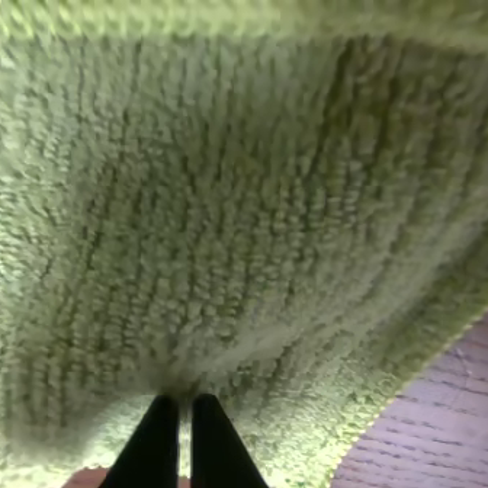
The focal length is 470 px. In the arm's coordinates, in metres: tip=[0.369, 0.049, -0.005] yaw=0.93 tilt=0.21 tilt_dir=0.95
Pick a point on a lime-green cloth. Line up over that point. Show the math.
Lime-green cloth: at (86, 218)
Where the gripper would land: (176, 410)
Error right in the image ≈ -0.015 m
Error up in the image ≈ 0.046 m
Image right, in the arm's axes = (cos(yaw), sin(yaw)) = (cos(0.93), sin(0.93)) = (0.598, 0.802)
Image up, in the arm's axes = (-sin(yaw), cos(yaw)) = (-0.802, 0.598)
Move = error right × image right + error up × image up = -0.015 × (0.598, 0.802) + 0.046 × (-0.802, 0.598) = (-0.046, 0.015) m
New position = tip + move = (0.369, 0.049) + (-0.046, 0.015) = (0.323, 0.064) m
Length of the move = √((-0.046)² + 0.015²) = 0.048 m
Lined up before the move (within 0.02 m)? 0.048 ≥ 0.02, so no
